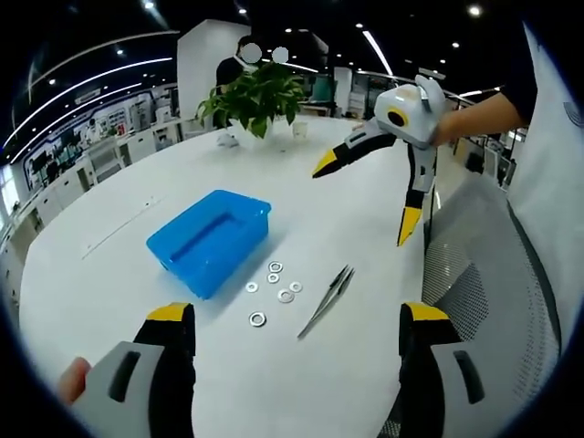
Estimate how far from the lens the surface at (x=343, y=241) is. (in cm) Use a full sentence.

The camera sees the surface at (x=343, y=241) at a depth of 30.7cm.

Estimate how far from the lens the surface at (x=335, y=155) is. (in cm) Use a full sentence.

The camera sees the surface at (x=335, y=155) at a depth of 26.2cm.

Estimate how far from the lens the surface at (x=170, y=241) is. (in cm) Use a full sentence.

The camera sees the surface at (x=170, y=241) at a depth of 25.4cm.

Estimate how far from the lens the surface at (x=165, y=263) is. (in cm) Use a full sentence.

The camera sees the surface at (x=165, y=263) at a depth of 18.9cm.

Estimate how far from the lens the surface at (x=283, y=383) is. (in cm) Use a full sentence.

The camera sees the surface at (x=283, y=383) at a depth of 13.8cm.

Estimate how far from the lens the surface at (x=297, y=161) is. (in cm) Use a full sentence.

The camera sees the surface at (x=297, y=161) at a depth of 59.4cm.

what's the real distance the surface at (x=297, y=161) to the surface at (x=214, y=152)
(in cm) Use a full sentence.

The distance of the surface at (x=297, y=161) from the surface at (x=214, y=152) is about 34.7cm.

